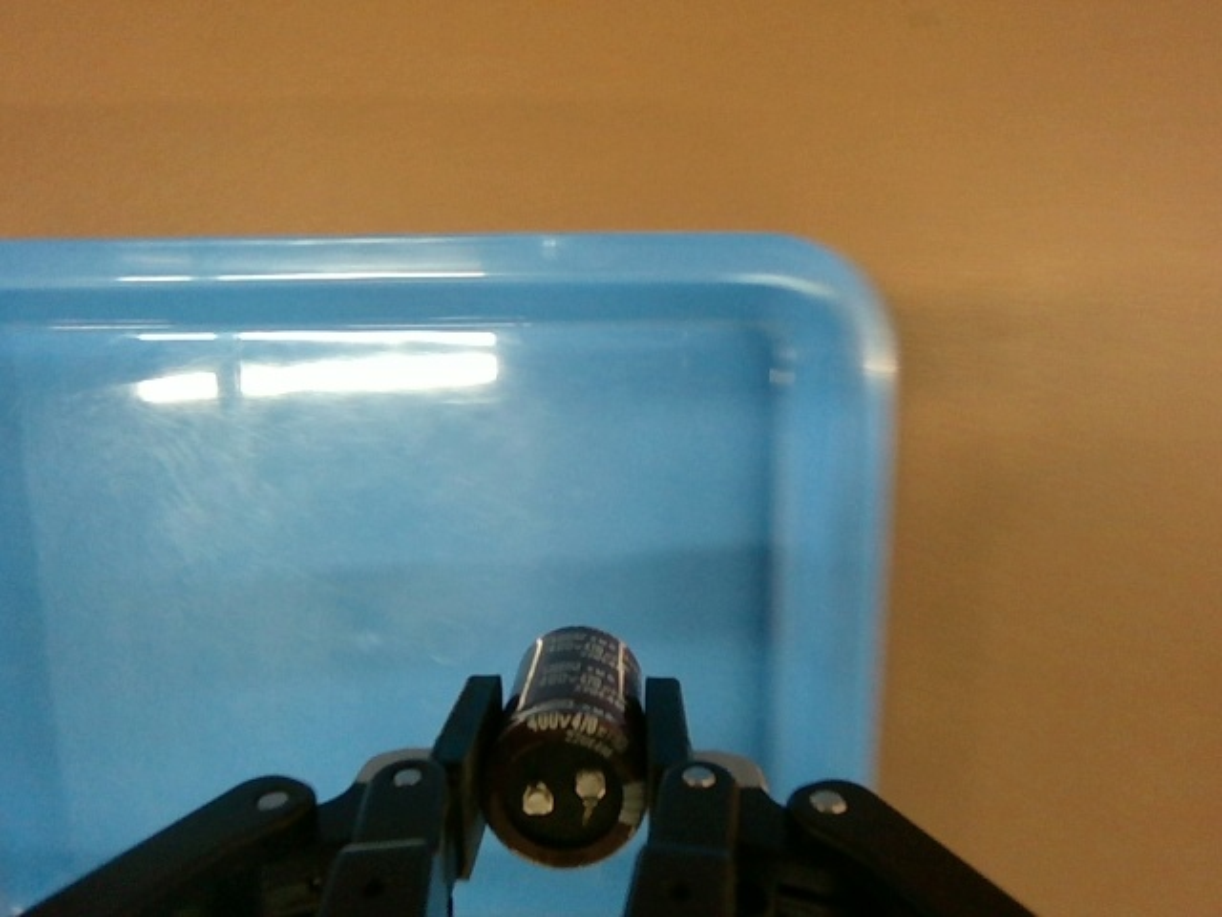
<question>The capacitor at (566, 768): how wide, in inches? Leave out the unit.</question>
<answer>1.1</answer>
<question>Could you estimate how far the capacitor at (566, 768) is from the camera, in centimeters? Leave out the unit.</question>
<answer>12.9</answer>
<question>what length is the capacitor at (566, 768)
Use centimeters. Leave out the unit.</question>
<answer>5.0</answer>
